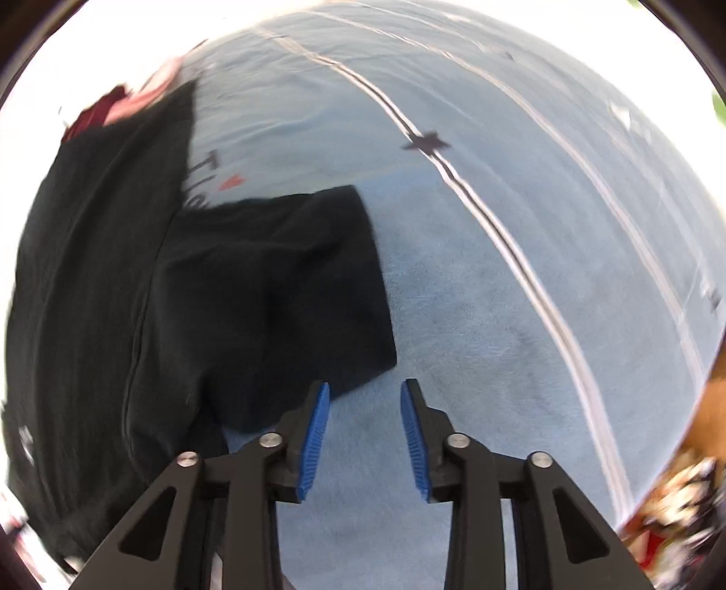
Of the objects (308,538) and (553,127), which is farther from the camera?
(553,127)

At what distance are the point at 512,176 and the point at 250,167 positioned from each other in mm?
240

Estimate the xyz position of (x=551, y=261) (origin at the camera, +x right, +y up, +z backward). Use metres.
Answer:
(0.146, 0.041, -0.179)

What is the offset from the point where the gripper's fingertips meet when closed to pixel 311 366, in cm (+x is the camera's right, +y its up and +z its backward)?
(-3.0, 0.7, -2.4)

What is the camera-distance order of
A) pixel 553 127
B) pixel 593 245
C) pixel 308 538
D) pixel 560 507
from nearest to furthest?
1. pixel 560 507
2. pixel 308 538
3. pixel 593 245
4. pixel 553 127

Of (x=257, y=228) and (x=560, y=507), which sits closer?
(x=560, y=507)

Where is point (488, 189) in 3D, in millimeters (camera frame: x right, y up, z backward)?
(106, 105, -203)

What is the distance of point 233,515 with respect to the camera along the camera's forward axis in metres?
0.047

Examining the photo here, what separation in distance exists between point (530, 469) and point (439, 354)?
0.105 metres

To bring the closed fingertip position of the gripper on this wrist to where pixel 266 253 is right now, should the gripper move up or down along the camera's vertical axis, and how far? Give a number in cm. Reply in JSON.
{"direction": "up", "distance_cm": 7.3}

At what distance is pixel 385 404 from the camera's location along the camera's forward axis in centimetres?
15.4

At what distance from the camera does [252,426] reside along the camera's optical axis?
0.142 meters

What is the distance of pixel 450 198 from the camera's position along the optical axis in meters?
0.201

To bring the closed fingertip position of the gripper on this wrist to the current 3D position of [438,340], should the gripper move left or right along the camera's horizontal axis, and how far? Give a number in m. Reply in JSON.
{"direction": "right", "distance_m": 0.045}

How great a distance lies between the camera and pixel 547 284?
174 millimetres

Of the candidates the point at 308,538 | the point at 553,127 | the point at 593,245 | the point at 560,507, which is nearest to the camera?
the point at 560,507

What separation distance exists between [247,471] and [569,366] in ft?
0.658

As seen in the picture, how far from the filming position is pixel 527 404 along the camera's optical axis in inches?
5.96

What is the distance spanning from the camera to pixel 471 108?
0.799 ft

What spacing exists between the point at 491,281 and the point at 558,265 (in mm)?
65

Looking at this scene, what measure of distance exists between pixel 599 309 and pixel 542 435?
10.9cm

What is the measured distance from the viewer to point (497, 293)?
0.574ft

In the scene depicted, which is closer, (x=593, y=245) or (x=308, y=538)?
(x=308, y=538)

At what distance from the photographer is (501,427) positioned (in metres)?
0.148

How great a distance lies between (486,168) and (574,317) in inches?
5.87

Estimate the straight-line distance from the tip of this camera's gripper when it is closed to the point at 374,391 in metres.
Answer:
0.029

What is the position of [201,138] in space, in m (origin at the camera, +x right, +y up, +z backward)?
(-0.189, 0.205, -0.239)
